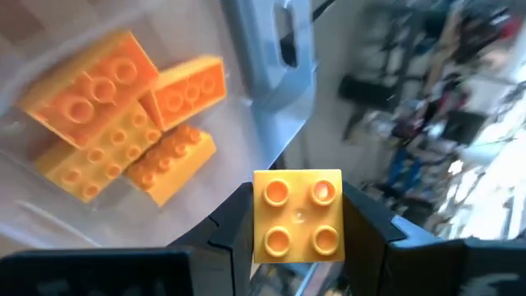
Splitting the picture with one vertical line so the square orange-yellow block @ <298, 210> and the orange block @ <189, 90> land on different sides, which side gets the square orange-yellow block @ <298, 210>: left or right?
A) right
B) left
A) right
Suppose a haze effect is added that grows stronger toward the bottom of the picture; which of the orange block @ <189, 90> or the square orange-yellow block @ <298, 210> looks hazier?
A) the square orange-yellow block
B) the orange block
A) the square orange-yellow block
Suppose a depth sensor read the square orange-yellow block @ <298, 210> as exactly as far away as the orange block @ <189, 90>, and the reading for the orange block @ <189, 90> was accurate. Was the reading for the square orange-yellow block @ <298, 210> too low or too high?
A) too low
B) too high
B) too high
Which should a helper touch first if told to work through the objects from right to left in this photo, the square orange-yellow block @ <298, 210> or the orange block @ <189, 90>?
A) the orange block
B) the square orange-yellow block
B) the square orange-yellow block
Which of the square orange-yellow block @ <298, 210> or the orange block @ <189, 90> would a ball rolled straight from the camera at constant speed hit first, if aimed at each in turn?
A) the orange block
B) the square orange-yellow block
B) the square orange-yellow block
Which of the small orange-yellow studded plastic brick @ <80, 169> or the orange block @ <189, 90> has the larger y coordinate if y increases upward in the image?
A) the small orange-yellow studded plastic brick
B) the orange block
B) the orange block
